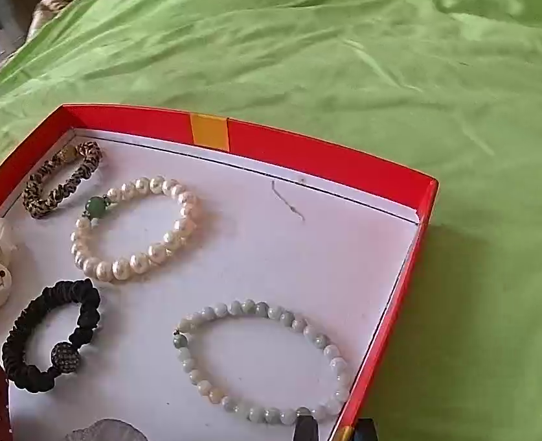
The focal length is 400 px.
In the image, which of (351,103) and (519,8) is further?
(519,8)

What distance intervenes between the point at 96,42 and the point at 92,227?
32.4cm

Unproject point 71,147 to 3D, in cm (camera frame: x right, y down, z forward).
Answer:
(-13.7, -5.8, 25.0)

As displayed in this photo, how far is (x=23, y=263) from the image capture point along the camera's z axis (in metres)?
0.20

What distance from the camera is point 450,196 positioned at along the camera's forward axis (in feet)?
0.61

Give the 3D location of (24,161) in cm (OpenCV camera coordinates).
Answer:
(-17.2, -5.3, 24.1)

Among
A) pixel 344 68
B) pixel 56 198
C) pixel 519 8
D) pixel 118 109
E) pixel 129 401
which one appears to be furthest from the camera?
pixel 519 8

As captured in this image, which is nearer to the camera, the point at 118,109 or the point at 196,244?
the point at 196,244

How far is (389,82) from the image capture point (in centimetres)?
26.0

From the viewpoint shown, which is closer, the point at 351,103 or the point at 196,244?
the point at 196,244

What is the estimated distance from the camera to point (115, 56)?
0.36 metres

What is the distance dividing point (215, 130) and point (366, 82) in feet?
0.38

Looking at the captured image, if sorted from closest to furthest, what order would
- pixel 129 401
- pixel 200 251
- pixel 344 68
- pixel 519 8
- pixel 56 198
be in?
1. pixel 129 401
2. pixel 200 251
3. pixel 56 198
4. pixel 344 68
5. pixel 519 8

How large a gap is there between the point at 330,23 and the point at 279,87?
127 millimetres

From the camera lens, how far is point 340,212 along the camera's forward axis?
0.610 ft

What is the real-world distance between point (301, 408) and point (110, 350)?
85mm

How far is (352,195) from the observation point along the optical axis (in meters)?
0.19

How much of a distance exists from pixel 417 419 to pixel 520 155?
167 millimetres

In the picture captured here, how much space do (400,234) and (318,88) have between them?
0.450 ft

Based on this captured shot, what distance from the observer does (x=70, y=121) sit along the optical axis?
0.27 m

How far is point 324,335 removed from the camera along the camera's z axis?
14.5cm

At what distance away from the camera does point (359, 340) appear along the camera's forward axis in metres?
0.14

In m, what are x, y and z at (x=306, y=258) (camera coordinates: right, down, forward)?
(0.015, 0.016, 0.171)
